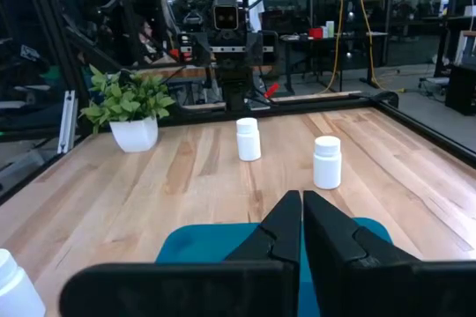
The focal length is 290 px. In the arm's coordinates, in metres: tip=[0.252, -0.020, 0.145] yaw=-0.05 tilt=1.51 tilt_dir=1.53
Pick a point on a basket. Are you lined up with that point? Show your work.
Basket: at (202, 242)
Spot straight below the gripper: below the picture
Gap right in the picture: about -0.088 m
Gap up in the picture: about 0.106 m
Picture right, in the arm's axes = (cos(yaw), sin(yaw)) = (cos(-0.05), sin(-0.05)) = (0.999, -0.050)
Picture up, in the arm's axes = (-sin(yaw), cos(yaw)) = (0.050, 0.999)
Move = gap right * picture right + gap up * picture up = -0.088 * (0.999, -0.050) + 0.106 * (0.050, 0.999) = (-0.083, 0.110) m
Goal = tip + move = (0.252, -0.020) + (-0.083, 0.110) = (0.169, 0.090) m
Length of the move = sqrt((-0.083)^2 + 0.110^2) = 0.138 m
Lined up (within 0.02 m)? 0.138 >= 0.02, so no
